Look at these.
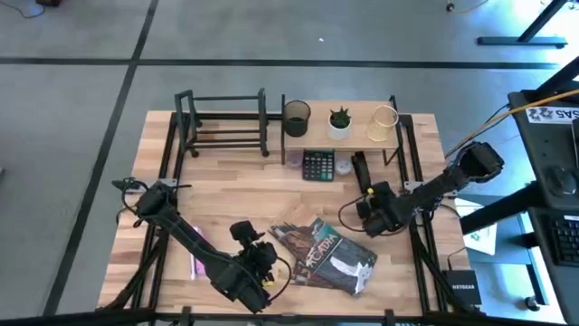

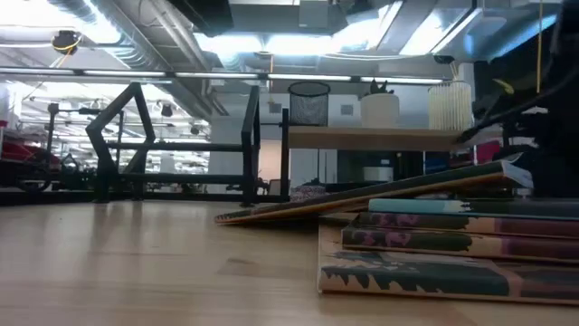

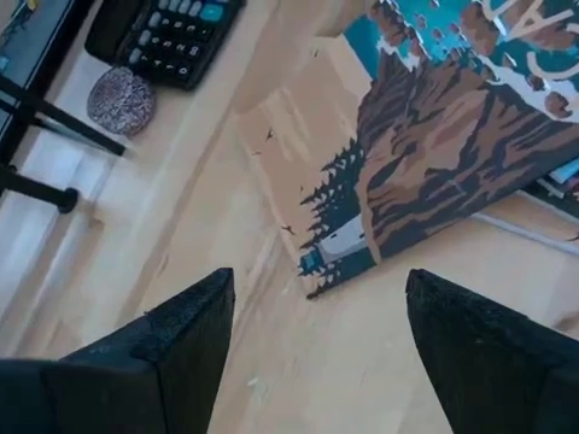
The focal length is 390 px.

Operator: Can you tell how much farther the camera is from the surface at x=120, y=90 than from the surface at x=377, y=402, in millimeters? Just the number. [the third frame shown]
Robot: 137
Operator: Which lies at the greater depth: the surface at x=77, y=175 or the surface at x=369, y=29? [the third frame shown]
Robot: surface at x=77, y=175
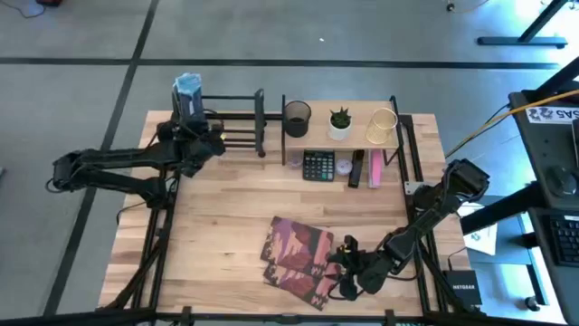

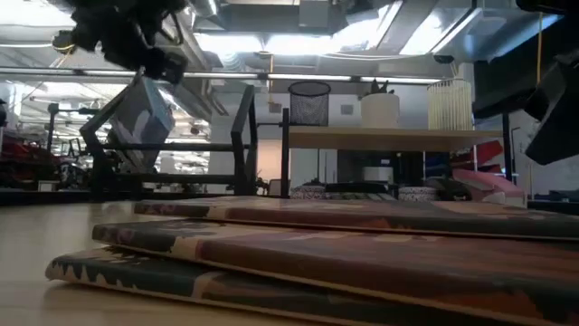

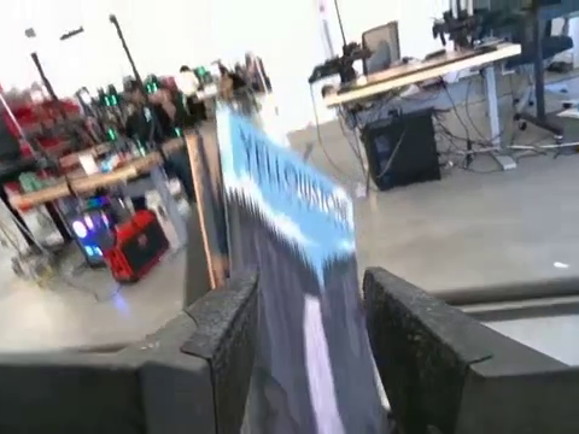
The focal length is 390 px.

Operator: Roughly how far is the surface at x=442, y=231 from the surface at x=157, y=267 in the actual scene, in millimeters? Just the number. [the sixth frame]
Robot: 2129
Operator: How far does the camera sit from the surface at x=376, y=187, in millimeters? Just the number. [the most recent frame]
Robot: 3210
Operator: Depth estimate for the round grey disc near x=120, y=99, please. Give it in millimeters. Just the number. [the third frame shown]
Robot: 361
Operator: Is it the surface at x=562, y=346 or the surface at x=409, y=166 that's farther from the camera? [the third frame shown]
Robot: surface at x=409, y=166
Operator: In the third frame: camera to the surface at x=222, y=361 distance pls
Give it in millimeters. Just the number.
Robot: 94
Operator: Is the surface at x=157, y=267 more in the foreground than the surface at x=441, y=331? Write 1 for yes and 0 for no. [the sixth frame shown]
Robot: 0
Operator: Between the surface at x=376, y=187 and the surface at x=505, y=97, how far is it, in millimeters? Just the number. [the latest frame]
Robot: 1449
